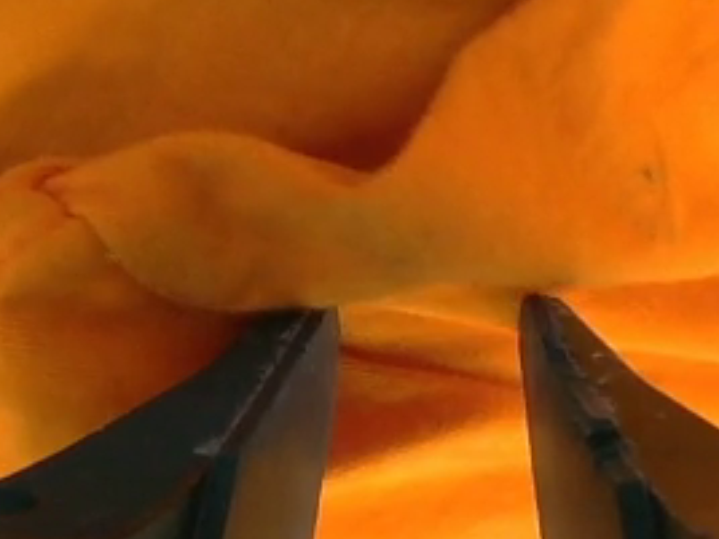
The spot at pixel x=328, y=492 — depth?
168 mm.
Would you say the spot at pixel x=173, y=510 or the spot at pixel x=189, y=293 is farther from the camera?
The spot at pixel x=189, y=293.
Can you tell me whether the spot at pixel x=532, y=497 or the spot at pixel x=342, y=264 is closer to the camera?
The spot at pixel x=342, y=264.
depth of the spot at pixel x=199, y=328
144 mm.
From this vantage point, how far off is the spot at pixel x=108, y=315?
139 mm.
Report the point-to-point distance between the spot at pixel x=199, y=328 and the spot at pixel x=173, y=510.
71 mm.
